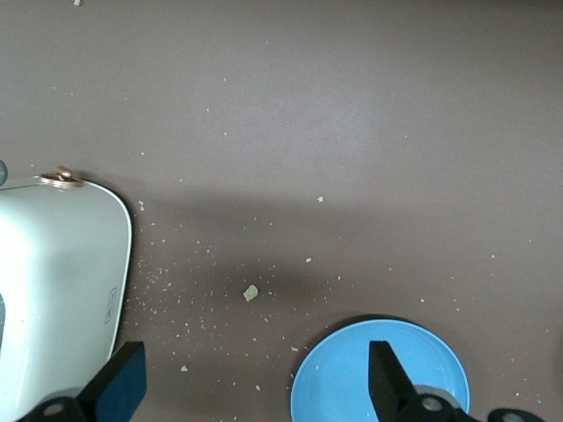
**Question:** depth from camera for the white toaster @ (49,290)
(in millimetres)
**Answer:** 280

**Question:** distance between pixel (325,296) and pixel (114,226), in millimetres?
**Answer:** 237

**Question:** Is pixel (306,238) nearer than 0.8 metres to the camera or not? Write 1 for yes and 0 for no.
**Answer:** 1

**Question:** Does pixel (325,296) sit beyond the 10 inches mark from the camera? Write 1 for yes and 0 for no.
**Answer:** 1

